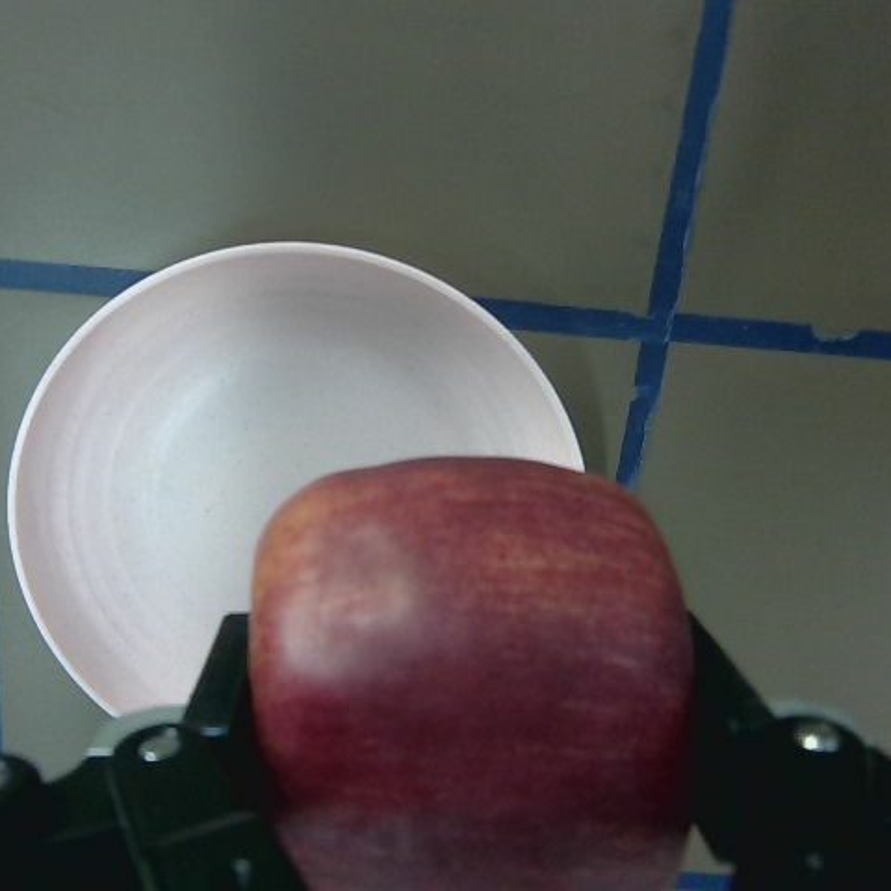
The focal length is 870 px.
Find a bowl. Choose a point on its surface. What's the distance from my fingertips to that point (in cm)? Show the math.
Where the fingertips would meet: at (456, 653), depth ≈ 15.9 cm
Bowl: at (257, 370), depth ≈ 30.2 cm
Ahead = object depth − fingertip depth = 30.2 − 15.9 = 14.3 cm
Right of the fingertips ≈ -5.9 cm
Down from the fingertips ≈ -6.4 cm
Straight-line distance = √(ahead² + right² + down²) = √(14.3² + (-5.9)² + (-6.4)²) = 16.7 cm
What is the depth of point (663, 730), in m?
0.121
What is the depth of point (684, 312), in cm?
30.2
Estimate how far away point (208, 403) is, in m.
0.306
